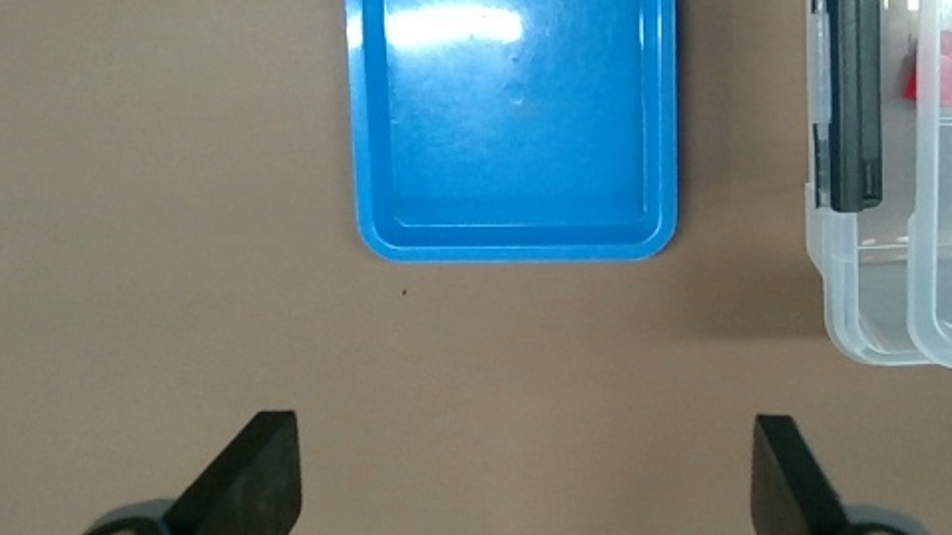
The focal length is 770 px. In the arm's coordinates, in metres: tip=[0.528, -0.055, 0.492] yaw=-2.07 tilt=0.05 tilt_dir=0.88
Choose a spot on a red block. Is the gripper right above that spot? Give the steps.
Red block: pixel (951, 66)
Going straight down, the gripper lands at: (590, 196)
Gap right in the image ≈ 0.225 m
Gap up in the image ≈ 0.095 m
Image right, in the arm's axes = (cos(yaw), sin(yaw)) = (cos(-2.07), sin(-2.07)) = (-0.479, -0.878)
Image up, in the arm's axes = (-sin(yaw), cos(yaw)) = (0.878, -0.479)
Move = gap right * image right + gap up * image up = 0.225 * (-0.479, -0.878) + 0.095 * (0.878, -0.479) = (-0.024, -0.243) m
Goal = tip + move = (0.528, -0.055) + (-0.024, -0.243) = (0.504, -0.298) m
Distance to move = sqrt((-0.024)^2 + (-0.243)^2) = 0.244 m
Lined up (within 0.02 m)? 0.244 >= 0.02, so no
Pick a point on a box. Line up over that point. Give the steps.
Box: pixel (867, 321)
Going straight down, the gripper lands at: (590, 196)
Gap right in the image ≈ 0.187 m
Gap up in the image ≈ -0.070 m
Image right, in the arm's axes = (cos(yaw), sin(yaw)) = (cos(-2.07), sin(-2.07)) = (-0.479, -0.878)
Image up, in the arm's axes = (-sin(yaw), cos(yaw)) = (0.878, -0.479)
Move = gap right * image right + gap up * image up = 0.187 * (-0.479, -0.878) + (-0.070) * (0.878, -0.479) = (-0.151, -0.131) m
Goal = tip + move = (0.528, -0.055) + (-0.151, -0.131) = (0.377, -0.186) m
Distance to move = sqrt((-0.151)^2 + (-0.131)^2) = 0.200 m
Lined up before moving (within 0.02 m)? 0.200 >= 0.02, so no
